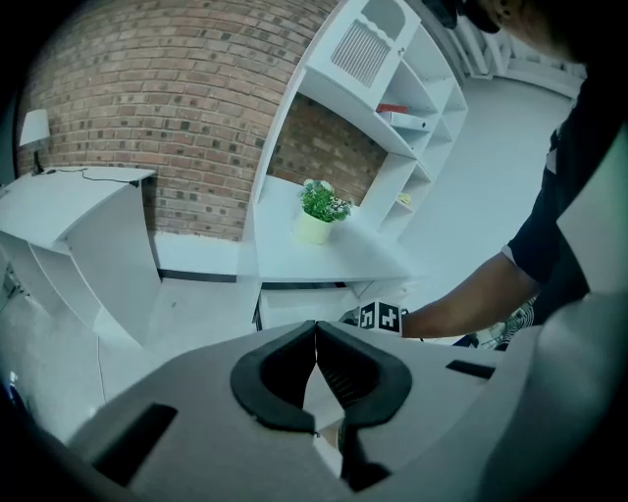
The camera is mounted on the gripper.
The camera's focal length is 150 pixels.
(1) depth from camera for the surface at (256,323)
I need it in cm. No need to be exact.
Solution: approx. 39 cm
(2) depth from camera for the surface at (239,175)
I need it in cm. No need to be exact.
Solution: approx. 69 cm
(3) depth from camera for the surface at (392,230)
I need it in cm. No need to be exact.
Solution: approx. 104 cm
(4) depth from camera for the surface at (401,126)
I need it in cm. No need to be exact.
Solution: approx. 51 cm
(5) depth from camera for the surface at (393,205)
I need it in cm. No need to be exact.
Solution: approx. 104 cm
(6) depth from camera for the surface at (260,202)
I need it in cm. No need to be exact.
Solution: approx. 56 cm
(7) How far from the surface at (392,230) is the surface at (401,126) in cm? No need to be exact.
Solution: approx. 71 cm
